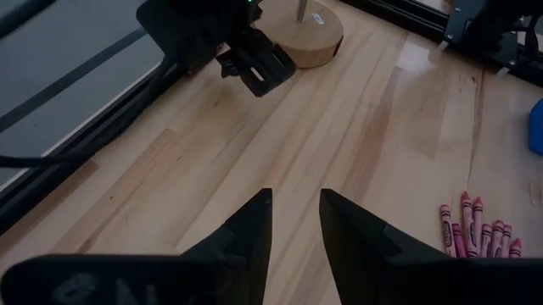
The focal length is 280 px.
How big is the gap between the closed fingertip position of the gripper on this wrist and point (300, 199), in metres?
0.191

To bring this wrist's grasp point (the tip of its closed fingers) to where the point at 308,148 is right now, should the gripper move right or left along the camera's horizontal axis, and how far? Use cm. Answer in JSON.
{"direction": "right", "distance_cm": 3.2}

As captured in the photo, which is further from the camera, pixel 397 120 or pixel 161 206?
pixel 397 120

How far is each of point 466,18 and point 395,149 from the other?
0.356 meters

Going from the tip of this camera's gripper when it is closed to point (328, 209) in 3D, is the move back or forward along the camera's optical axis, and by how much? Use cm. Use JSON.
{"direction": "back", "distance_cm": 1.8}

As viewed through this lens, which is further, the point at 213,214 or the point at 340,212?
the point at 213,214

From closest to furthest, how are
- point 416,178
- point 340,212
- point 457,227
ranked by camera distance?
point 340,212 → point 457,227 → point 416,178

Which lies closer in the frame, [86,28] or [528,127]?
[528,127]

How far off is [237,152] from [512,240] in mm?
327

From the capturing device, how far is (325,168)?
1.058ft

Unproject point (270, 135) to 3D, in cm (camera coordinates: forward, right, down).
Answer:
(33.6, -0.4, -2.3)

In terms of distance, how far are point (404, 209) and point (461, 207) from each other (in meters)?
0.073

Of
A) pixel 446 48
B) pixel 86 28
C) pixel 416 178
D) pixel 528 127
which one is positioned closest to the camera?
pixel 416 178

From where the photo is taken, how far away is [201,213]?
274mm

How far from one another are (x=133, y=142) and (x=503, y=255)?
1.372 feet

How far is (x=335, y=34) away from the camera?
411mm

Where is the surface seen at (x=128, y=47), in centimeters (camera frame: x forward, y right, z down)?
(159.9, -84.9, -62.9)

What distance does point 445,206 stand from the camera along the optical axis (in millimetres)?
314

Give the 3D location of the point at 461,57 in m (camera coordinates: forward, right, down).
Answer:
(0.485, 0.335, -0.175)

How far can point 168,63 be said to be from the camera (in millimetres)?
347

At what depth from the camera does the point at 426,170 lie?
1.120 ft

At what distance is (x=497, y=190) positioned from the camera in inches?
13.43

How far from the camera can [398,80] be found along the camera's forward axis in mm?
425

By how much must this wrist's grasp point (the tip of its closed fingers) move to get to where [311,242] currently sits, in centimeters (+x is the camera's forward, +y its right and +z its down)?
(16.5, 2.8, 6.9)

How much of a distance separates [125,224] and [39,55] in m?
1.735

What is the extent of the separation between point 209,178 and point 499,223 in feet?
1.084

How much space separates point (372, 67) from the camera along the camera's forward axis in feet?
1.423
